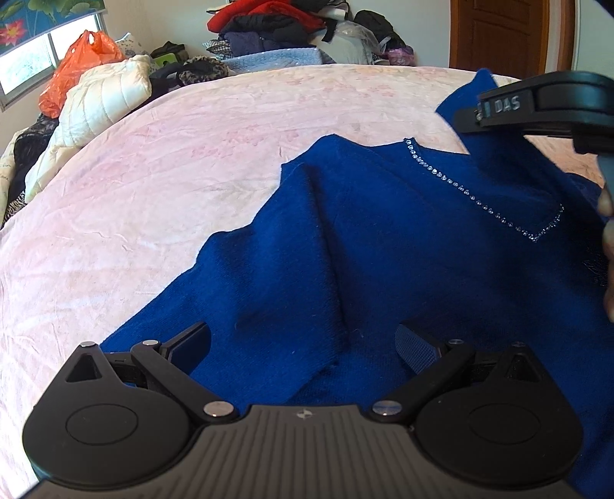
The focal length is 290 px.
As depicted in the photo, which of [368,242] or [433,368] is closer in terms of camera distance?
[433,368]

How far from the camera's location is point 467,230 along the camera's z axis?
19.2cm

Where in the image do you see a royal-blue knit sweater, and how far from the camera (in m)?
(383, 238), 0.202 m

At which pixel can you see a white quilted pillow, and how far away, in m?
[103, 103], 0.525 m

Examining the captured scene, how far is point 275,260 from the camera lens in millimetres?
188

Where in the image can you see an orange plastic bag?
(80, 57)

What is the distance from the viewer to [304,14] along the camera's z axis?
1290 millimetres

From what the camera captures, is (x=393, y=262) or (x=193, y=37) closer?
(x=393, y=262)

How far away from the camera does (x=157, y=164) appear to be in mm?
341

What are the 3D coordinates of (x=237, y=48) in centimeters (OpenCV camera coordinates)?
(-38.2, -119.8, 131.7)

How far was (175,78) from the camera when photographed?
0.656 meters

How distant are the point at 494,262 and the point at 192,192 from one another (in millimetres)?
284

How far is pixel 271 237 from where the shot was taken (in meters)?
0.206

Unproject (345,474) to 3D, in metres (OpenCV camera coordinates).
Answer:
(0.008, 0.041, 0.041)

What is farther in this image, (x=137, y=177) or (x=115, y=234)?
(x=137, y=177)

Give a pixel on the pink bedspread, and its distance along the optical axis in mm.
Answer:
[161,161], 345 mm

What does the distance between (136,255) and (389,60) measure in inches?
81.42

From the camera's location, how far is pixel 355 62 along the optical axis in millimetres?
1481

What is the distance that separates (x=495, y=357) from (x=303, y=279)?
11.6 centimetres

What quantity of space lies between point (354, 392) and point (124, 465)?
0.122 metres

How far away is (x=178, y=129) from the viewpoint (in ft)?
1.352
